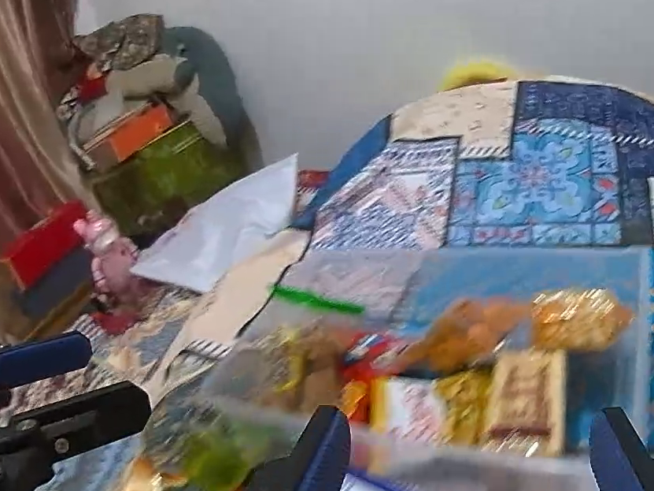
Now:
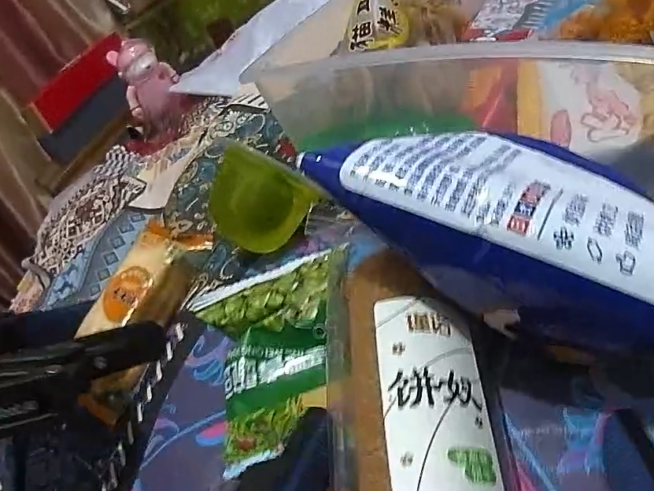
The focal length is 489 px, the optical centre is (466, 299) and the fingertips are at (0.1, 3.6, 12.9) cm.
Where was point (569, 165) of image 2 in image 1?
[380, 489]
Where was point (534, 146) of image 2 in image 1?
[363, 478]
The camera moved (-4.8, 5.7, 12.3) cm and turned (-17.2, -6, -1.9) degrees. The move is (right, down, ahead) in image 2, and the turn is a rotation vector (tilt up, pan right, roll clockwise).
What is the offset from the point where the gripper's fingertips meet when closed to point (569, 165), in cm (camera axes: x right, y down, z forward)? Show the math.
In image 1: (380, 489)
Lens distortion: too large to triangulate
Depth by eye ~ 11.6 cm
Right of the camera ~ 2.6 cm
Down from the camera ~ -3.3 cm
From the fingertips = (right, down, depth) - fingertips = (2.6, -3.3, 11.6) - (0.1, 3.6, 12.9) = (2.5, -6.9, -1.3) cm
Between the fingers? no
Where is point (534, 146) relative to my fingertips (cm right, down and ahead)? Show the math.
In image 1: (363, 478)
Lens distortion: too large to triangulate
Depth by eye ~ 12.1 cm
Right of the camera ~ 1.8 cm
Down from the camera ~ -3.9 cm
From the fingertips = (right, down, depth) - fingertips = (1.8, -3.9, 12.1) - (0.1, 3.6, 12.9) = (1.7, -7.5, -0.8) cm
Between the fingers? no
